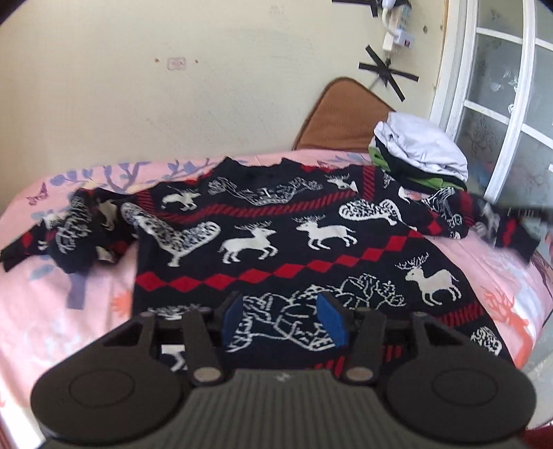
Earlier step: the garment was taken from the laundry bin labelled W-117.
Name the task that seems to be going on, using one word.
Folding
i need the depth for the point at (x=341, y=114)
About 21.9 inches
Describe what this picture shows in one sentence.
A dark sweater patterned with white animals and red diamond bands lies spread out on a pink floral surface, with a folded stack of fabric near a pale wall and a black gripper in the foreground.
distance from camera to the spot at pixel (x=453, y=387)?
About 1.8 inches
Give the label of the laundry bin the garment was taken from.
The garment was taken from the laundry bin labelled W-117.
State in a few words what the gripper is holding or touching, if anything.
Nothing clearly held
